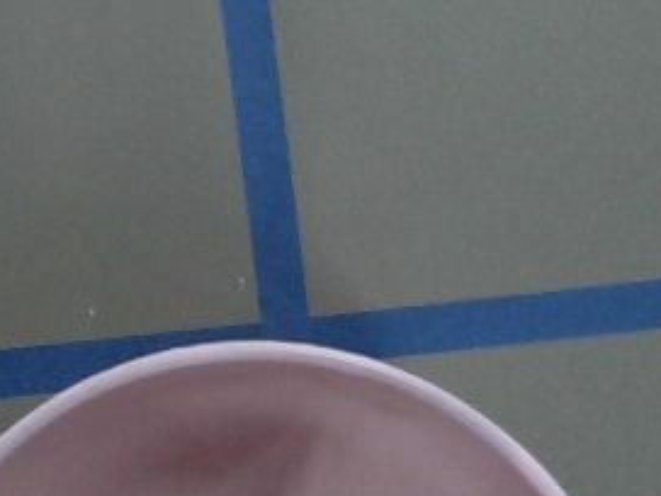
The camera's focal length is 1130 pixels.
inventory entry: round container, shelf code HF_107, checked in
Prompt: Next, the distance between the point at column 127, row 307 and the bowl @ column 161, row 480. In mm, please. Number only.
Response: 37

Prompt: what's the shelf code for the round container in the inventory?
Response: the shelf code is HF_107.

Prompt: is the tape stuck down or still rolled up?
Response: stuck down flat

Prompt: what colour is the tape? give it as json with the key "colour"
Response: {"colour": "blue"}

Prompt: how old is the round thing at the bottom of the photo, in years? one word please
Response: unknown

Prompt: what's the real distance the point at column 159, row 15 to the point at column 438, row 254
In mm, please. Number only.
Response: 75

